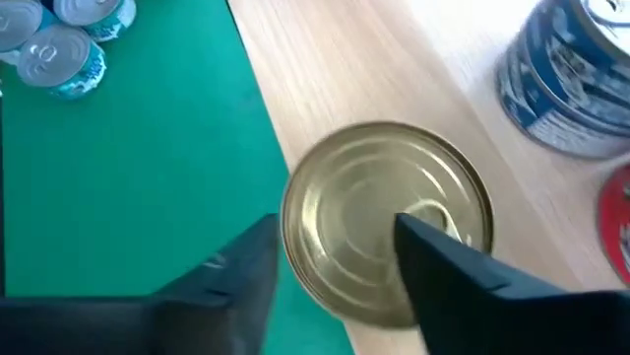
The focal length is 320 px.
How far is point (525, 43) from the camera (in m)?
0.151
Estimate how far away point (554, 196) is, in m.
0.162
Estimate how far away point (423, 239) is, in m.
0.085
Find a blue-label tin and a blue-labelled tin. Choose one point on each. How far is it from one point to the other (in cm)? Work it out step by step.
Blue-label tin: pixel (545, 118), depth ≈ 15.1 cm
Blue-labelled tin: pixel (105, 16), depth ≈ 38.0 cm
Offset in the image plane ≈ 39.7 cm
Depth offset = 38.0 − 15.1 = 22.9 cm
Distance = √(offset in the image plane² + depth offset²) = √(39.7² + 22.9²) = 45.8 cm
